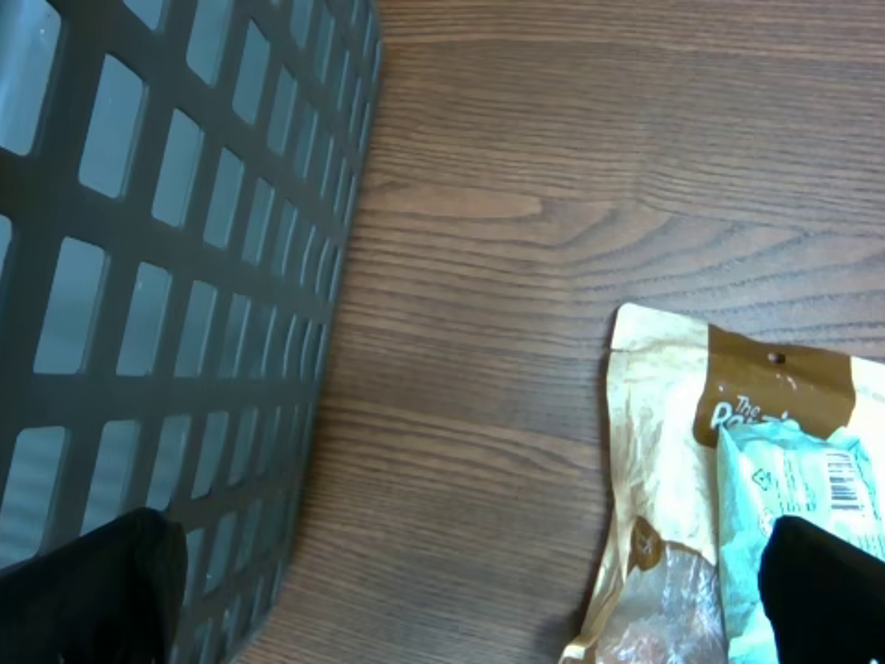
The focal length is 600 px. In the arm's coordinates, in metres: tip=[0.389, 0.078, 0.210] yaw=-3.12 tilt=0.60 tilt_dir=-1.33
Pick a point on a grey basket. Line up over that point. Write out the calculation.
Grey basket: pixel (120, 139)
Spot straight below the gripper: (517, 452)
Error right in the picture ~ -0.070 m
Error up in the picture ~ 0.076 m
Picture right, in the arm's axes = (cos(yaw), sin(yaw)) = (cos(-3.12), sin(-3.12)) = (-1.000, -0.022)
Picture up, in the arm's axes = (-sin(yaw), cos(yaw)) = (0.022, -1.000)
Move = error right * picture right + error up * picture up = -0.070 * (-1.000, -0.022) + 0.076 * (0.022, -1.000) = (0.072, -0.074) m
Goal = tip + move = (0.389, 0.078) + (0.072, -0.074) = (0.461, 0.004) m
Length of the move = sqrt(0.072**2 + (-0.074)**2) = 0.103 m
Lined up already (within 0.02 m)? 0.103 >= 0.02, so no
